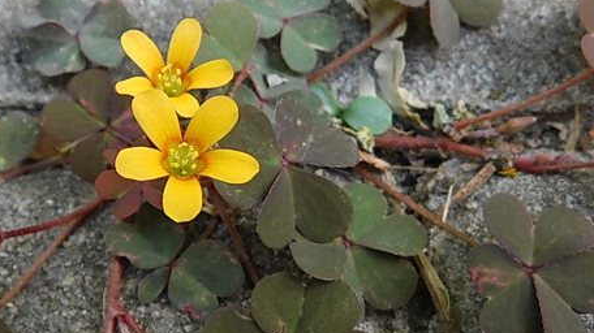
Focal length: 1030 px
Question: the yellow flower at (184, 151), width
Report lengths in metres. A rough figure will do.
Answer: 0.01

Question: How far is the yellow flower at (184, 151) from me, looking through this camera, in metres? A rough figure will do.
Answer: 0.08

